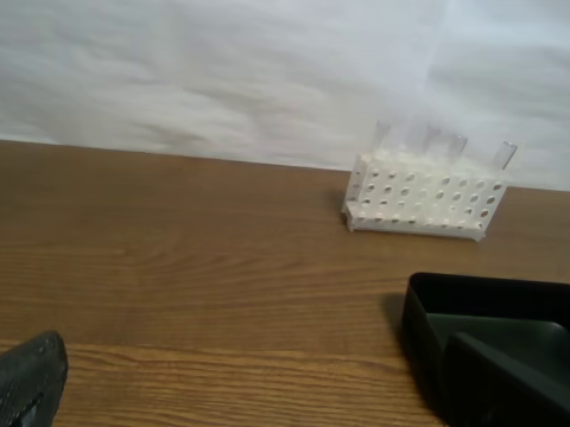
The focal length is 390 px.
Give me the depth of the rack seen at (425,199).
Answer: 49 centimetres
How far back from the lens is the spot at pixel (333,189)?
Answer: 60 centimetres
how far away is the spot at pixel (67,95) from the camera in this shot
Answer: 55 centimetres
